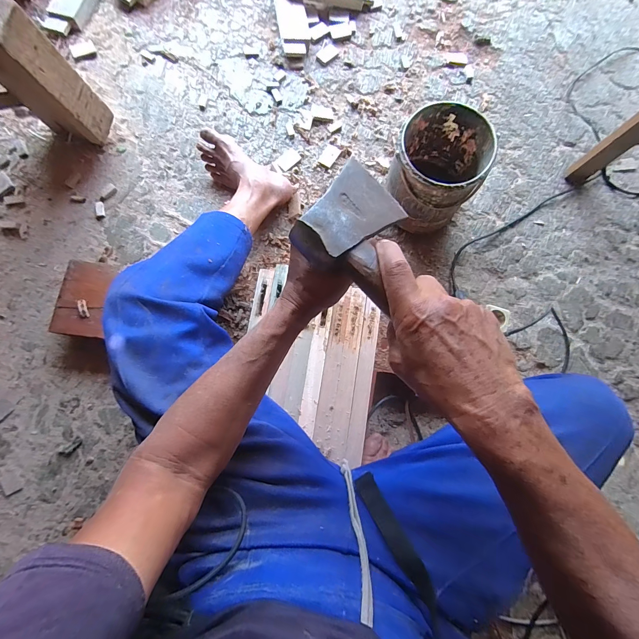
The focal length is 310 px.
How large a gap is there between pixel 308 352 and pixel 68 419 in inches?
20.62

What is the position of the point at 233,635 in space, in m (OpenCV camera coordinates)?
(-0.069, 0.252, 0.249)

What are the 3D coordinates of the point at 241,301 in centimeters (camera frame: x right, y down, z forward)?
(-15.7, -3.5, 62.9)

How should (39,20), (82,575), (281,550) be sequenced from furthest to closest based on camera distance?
(39,20) > (281,550) > (82,575)

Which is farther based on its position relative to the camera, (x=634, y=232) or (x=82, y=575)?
(x=634, y=232)

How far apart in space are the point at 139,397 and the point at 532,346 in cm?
75.7

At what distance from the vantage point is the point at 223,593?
0.311 meters

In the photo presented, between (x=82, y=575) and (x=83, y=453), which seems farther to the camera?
(x=83, y=453)

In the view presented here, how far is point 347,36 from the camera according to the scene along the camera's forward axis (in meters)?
0.834

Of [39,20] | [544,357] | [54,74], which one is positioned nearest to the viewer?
[54,74]

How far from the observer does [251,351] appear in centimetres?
32.9

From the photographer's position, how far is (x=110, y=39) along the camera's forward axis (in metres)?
0.790

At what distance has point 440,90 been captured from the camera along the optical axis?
81.2 centimetres

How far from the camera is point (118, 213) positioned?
0.718m

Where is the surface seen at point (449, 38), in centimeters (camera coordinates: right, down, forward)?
(35.4, -76.2, 84.7)

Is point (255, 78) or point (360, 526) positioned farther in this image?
point (255, 78)

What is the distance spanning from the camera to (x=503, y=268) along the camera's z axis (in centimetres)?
72.2

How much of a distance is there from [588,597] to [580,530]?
41mm

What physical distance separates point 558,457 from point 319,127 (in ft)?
2.706

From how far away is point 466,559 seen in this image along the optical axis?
354mm

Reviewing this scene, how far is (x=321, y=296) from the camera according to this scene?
32.9 centimetres

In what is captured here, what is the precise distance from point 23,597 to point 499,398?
1.075ft

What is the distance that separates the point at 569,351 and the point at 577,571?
0.621 metres
